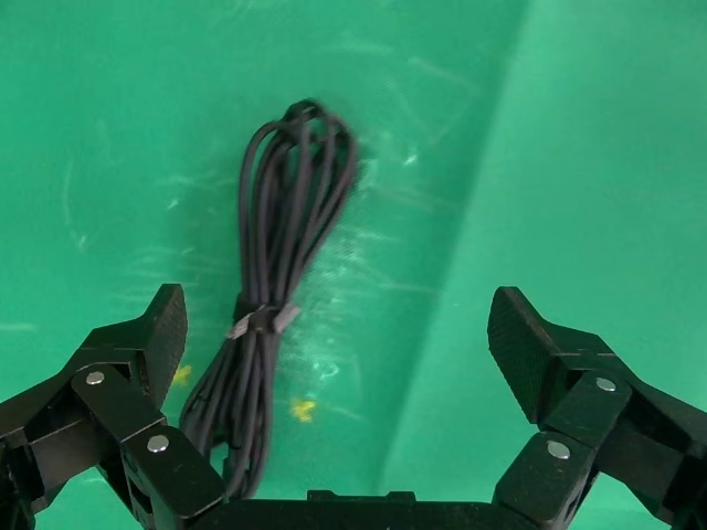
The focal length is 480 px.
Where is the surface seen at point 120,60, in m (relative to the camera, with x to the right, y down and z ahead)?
(-0.105, -0.093, 0.209)

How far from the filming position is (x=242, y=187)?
203mm

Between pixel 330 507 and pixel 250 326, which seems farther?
pixel 250 326

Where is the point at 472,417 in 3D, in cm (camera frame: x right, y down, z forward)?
(5.6, 7.3, 23.4)

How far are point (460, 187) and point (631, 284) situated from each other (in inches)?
3.58

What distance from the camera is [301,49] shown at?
0.698ft

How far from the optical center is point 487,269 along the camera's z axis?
0.23 metres

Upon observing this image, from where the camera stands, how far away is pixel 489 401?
9.21 inches

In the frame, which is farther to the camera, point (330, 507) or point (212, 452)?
point (212, 452)

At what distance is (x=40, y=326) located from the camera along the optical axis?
0.718 ft

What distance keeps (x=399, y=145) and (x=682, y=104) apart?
0.12 meters

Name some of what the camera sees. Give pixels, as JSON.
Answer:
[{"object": "data cable", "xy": [284, 286]}]

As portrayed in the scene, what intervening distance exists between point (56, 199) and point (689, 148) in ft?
0.94

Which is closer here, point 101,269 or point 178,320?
point 178,320

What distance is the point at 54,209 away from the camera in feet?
0.70

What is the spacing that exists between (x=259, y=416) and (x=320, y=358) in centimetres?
3.9

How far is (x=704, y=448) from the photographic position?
0.10 meters

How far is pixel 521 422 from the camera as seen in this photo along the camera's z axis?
0.24 meters
